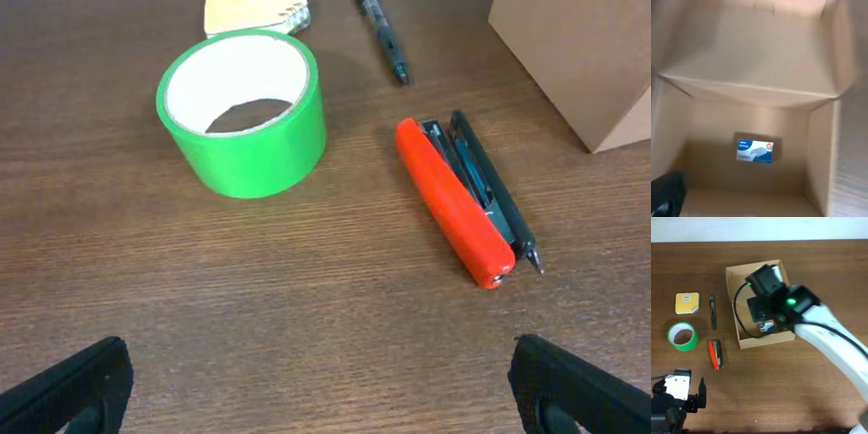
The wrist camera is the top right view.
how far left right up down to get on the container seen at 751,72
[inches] left by 1.3 in, then up by 0.6 in
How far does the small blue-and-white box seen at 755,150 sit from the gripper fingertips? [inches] 8.0 in
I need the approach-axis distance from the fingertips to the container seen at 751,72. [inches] 6.0 in
